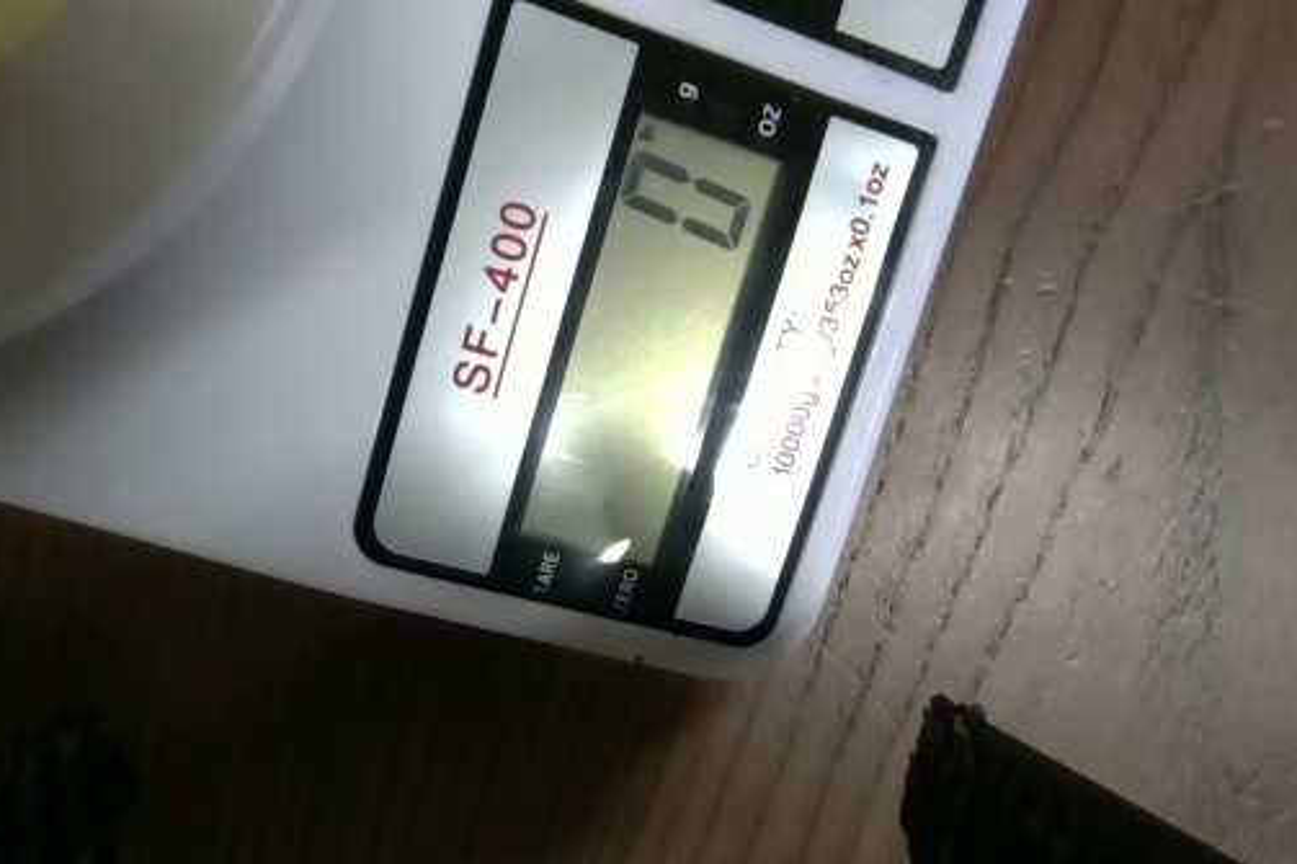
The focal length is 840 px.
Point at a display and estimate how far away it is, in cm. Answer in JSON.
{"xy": [694, 189], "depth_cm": 10.0}
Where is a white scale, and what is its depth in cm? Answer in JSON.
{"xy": [478, 385], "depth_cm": 9.9}
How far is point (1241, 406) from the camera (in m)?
0.124
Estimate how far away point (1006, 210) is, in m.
0.119
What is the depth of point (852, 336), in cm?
10.5
